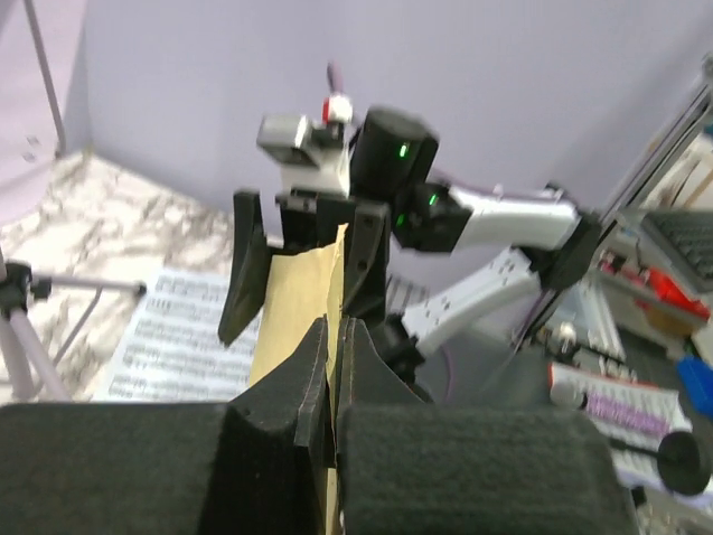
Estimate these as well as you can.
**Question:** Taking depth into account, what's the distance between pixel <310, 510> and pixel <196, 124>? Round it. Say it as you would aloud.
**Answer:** ninety-four centimetres

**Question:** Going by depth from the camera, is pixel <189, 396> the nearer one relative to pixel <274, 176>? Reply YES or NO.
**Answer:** YES

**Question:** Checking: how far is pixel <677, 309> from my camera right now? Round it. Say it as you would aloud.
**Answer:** one hundred twenty-six centimetres

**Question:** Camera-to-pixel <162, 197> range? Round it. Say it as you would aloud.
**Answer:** ninety-four centimetres

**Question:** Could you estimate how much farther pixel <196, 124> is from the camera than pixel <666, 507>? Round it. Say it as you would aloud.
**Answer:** twenty-one centimetres

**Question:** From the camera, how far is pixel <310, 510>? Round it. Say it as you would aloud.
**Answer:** eight centimetres

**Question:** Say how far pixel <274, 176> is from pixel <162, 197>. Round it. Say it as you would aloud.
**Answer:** twenty-five centimetres

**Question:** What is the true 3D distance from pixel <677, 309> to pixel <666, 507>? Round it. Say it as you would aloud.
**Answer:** seventy-seven centimetres

